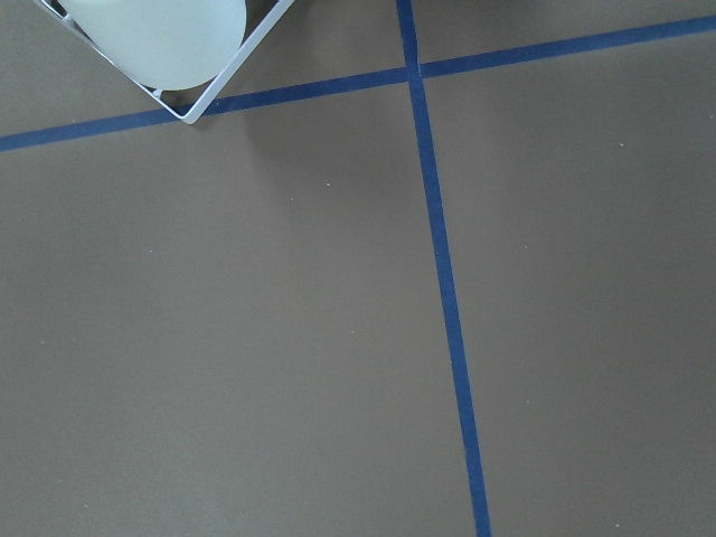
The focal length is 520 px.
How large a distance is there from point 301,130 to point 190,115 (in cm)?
7.2

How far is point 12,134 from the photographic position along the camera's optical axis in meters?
0.35

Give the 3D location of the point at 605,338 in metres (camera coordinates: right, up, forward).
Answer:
(0.163, -0.044, 0.344)

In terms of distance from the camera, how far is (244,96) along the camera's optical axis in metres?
0.35

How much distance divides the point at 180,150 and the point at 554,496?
34.1 cm

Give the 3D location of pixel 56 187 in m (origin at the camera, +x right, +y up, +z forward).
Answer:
(-0.205, 0.057, 0.352)

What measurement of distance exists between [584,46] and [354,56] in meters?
0.15

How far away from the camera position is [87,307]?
354 mm

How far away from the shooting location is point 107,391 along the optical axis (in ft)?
1.16

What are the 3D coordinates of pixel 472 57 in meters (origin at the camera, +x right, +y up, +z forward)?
(0.075, 0.141, 0.342)

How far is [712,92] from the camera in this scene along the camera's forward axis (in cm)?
33.7

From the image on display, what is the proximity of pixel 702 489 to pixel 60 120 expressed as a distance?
0.50 meters

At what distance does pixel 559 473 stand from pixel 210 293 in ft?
0.86

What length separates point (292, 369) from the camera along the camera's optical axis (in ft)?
1.15

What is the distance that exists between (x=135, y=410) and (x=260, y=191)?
0.17 meters

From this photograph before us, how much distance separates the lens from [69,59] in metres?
0.35

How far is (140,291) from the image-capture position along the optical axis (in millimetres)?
352

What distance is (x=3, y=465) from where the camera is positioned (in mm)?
358
